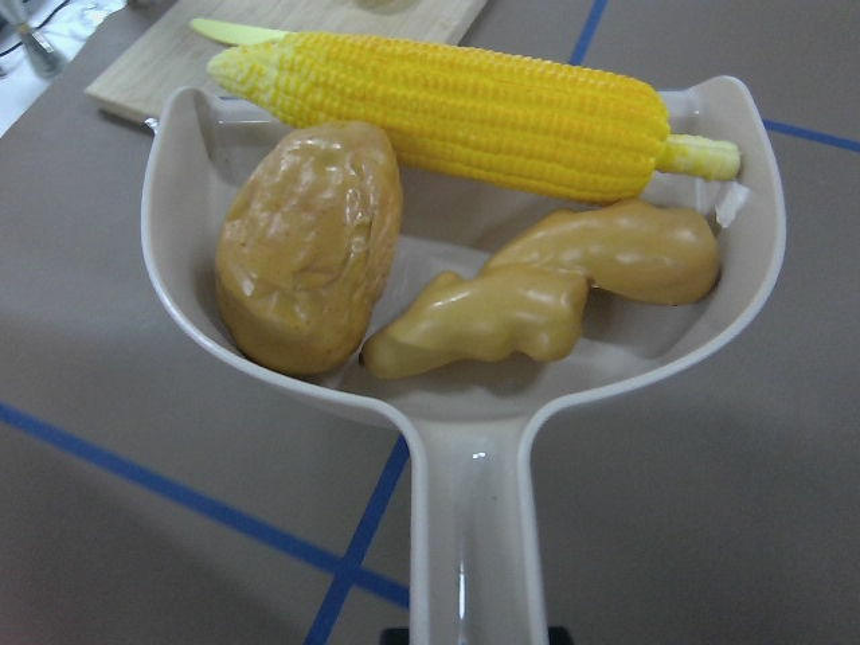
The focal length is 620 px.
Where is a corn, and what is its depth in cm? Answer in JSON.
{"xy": [503, 120], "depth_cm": 19.8}
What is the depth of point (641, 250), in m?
0.192
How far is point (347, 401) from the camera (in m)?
0.161
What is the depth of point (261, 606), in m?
0.330
